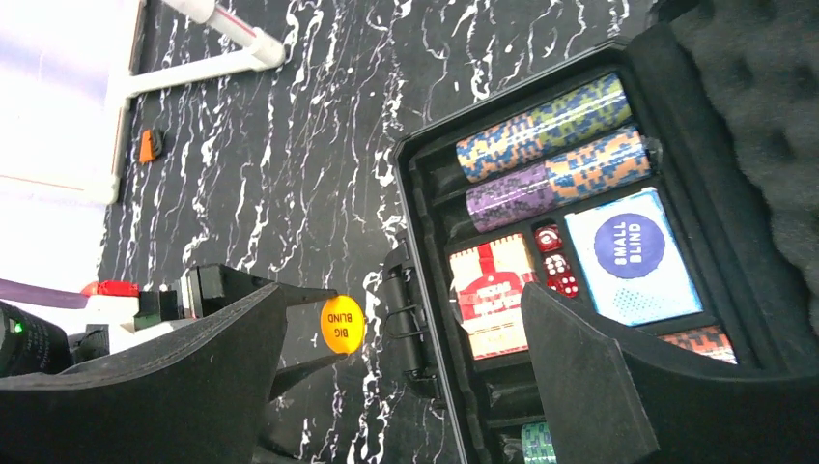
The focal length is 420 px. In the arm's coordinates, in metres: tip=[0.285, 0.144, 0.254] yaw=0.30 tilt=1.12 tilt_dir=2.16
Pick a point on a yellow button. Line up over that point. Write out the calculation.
Yellow button: pixel (342, 316)
Where the gripper would land: (540, 298)
Offset right in the image ≈ -0.141 m
Offset up in the image ≈ -0.014 m
Image right, in the arm's axes = (cos(yaw), sin(yaw)) = (cos(0.30), sin(0.30)) = (0.955, 0.296)
Image up, in the arm's axes = (-sin(yaw), cos(yaw)) = (-0.296, 0.955)
Move = offset right * image right + offset up * image up = -0.141 * (0.955, 0.296) + (-0.014) * (-0.296, 0.955) = (-0.131, -0.055) m
Target = tip + move = (0.285, 0.144) + (-0.131, -0.055) = (0.154, 0.089) m
Distance to move = sqrt((-0.131)^2 + (-0.055)^2) = 0.142 m
Lined up to begin with (within 0.02 m)? 0.142 >= 0.02, so no
